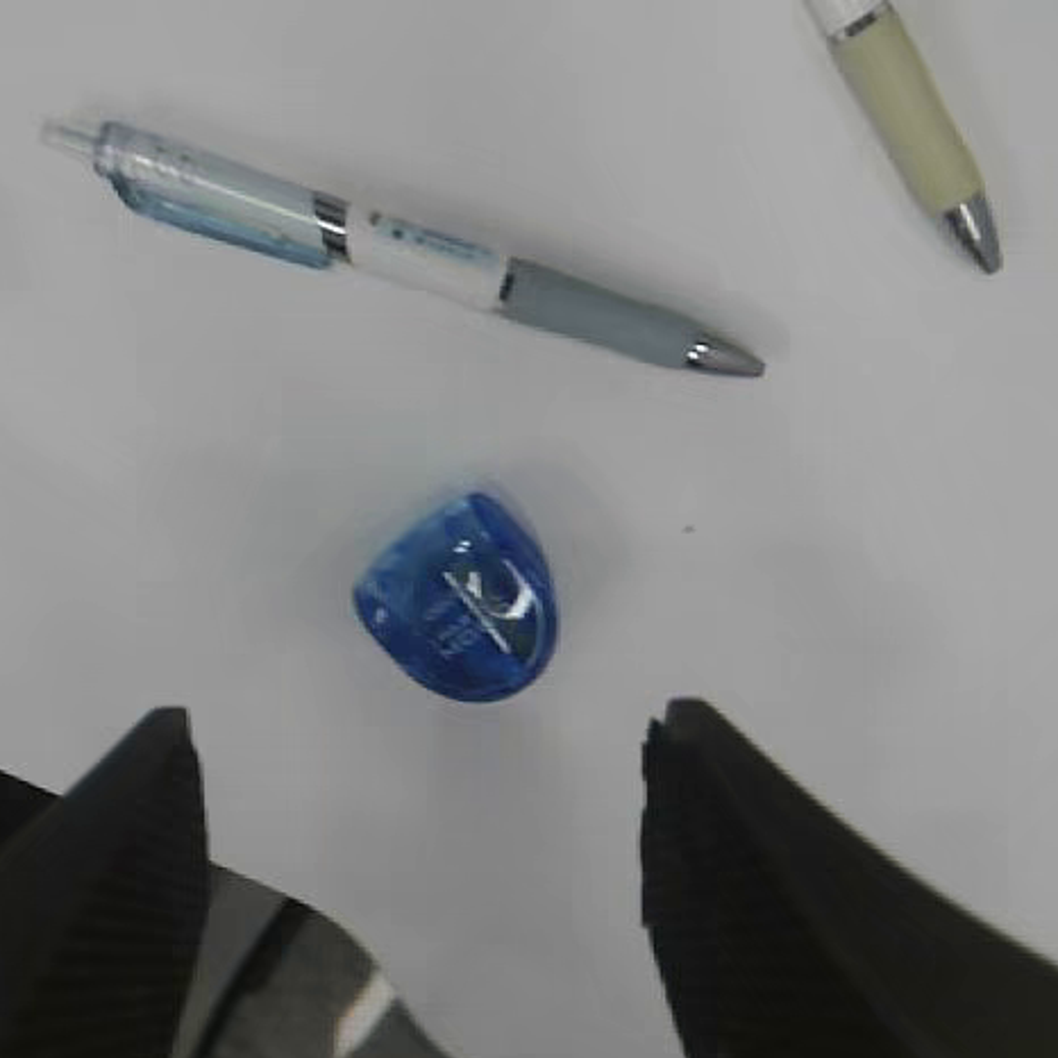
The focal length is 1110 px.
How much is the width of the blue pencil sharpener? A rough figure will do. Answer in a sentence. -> From the image, the width of the blue pencil sharpener is estimated at 0.04 metres.
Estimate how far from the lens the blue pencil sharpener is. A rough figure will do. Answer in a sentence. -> Along the camera's viewing axis, the blue pencil sharpener is 0.23 metres out.
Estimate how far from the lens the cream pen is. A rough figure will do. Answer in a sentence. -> From the viewpoint of this photo, the cream pen is 0.21 metres away.
